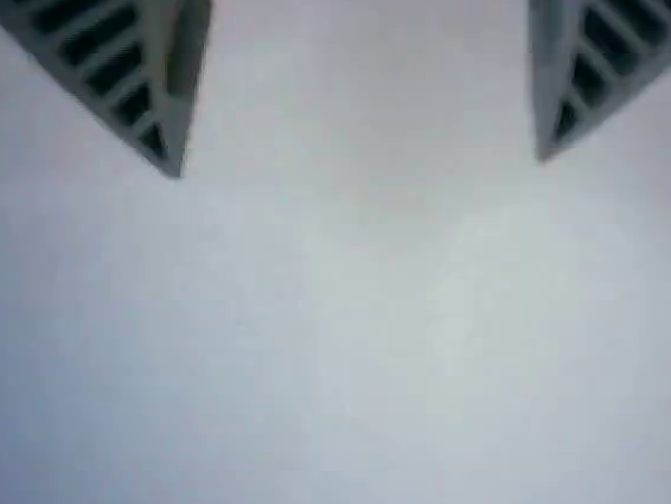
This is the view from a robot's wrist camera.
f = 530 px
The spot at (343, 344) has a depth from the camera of 16.8 centimetres.
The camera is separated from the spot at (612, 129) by 18.2 centimetres.
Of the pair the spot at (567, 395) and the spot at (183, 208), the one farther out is the spot at (183, 208).
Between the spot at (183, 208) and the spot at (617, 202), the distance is 14.6 centimetres.
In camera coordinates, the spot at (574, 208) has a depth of 17.5 centimetres.
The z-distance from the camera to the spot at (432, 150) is 18.6 centimetres.
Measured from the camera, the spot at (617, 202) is 17.4 centimetres away.
